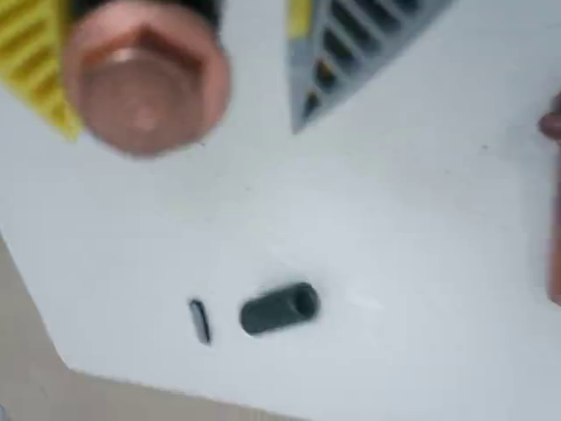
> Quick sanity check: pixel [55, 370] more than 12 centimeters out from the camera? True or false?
True
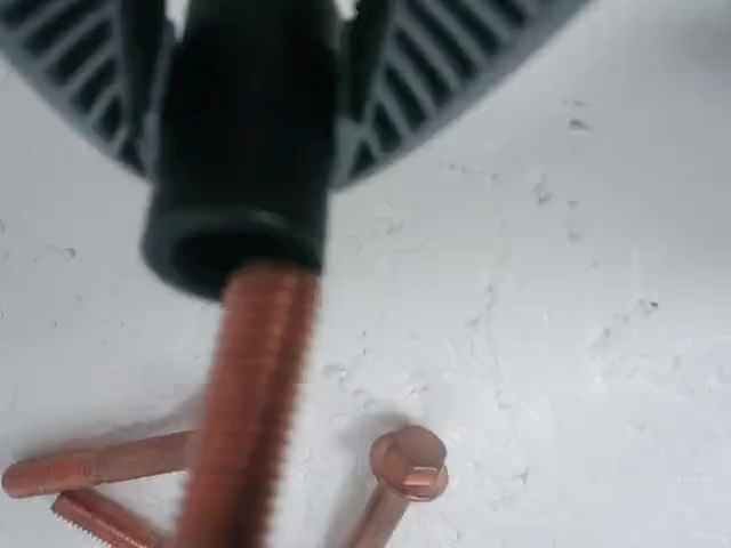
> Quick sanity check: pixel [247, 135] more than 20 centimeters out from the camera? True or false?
False
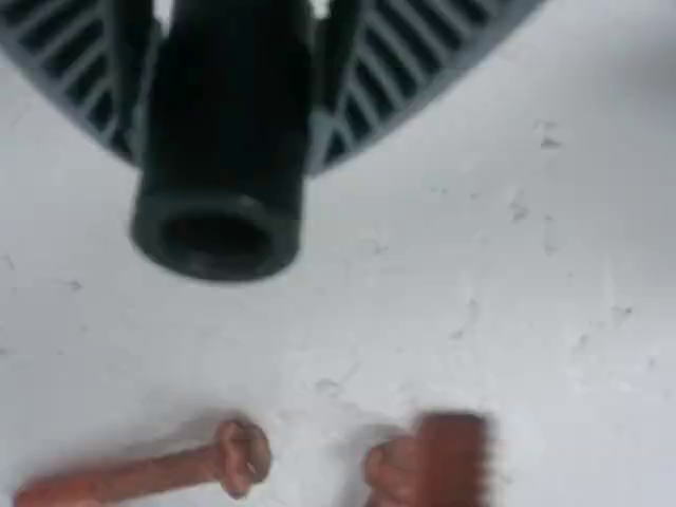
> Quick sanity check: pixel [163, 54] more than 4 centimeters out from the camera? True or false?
True
